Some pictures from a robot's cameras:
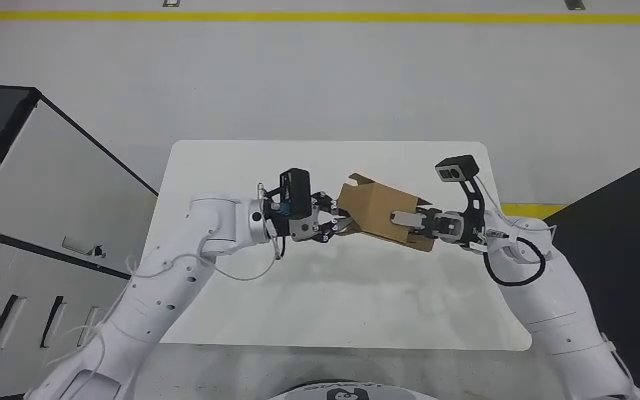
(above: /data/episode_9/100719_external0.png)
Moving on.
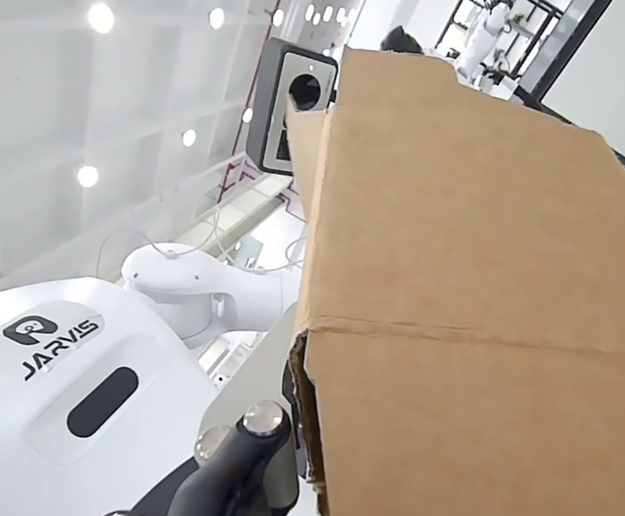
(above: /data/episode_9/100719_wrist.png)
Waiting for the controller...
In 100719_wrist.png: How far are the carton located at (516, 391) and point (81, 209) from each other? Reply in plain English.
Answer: The distance separating the carton located at (516, 391) and point (81, 209) is roughly 5.433 m.
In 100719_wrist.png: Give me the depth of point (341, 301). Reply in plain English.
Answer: Point (341, 301) appears at a camera distance of 0.075 m.
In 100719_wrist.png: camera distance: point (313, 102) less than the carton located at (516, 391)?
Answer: No.
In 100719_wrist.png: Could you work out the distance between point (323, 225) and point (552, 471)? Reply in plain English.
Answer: A string stretched from point (323, 225) to point (552, 471) would measure 0.059 m.
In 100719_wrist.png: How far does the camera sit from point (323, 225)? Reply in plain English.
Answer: Along the camera's viewing axis, point (323, 225) is 0.087 m out.
